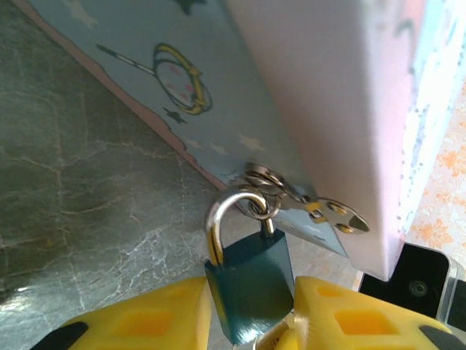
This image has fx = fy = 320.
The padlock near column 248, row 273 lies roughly 1 cm from the fingertips.
